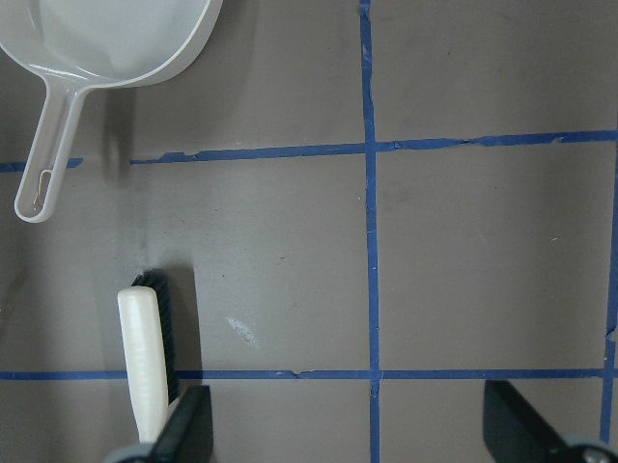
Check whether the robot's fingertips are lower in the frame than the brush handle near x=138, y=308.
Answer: yes
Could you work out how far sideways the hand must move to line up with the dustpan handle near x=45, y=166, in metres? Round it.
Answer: 0.25 metres to the left
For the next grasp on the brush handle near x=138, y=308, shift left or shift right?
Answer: left
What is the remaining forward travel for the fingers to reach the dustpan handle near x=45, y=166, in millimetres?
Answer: 254 millimetres
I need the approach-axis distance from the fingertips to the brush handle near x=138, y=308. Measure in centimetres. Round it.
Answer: 27 centimetres
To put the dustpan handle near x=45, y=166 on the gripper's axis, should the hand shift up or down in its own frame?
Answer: up
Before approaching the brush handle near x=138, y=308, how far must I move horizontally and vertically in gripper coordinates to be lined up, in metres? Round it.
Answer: 0.18 metres to the left; 0.05 metres down
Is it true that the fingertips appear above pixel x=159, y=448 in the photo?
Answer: yes
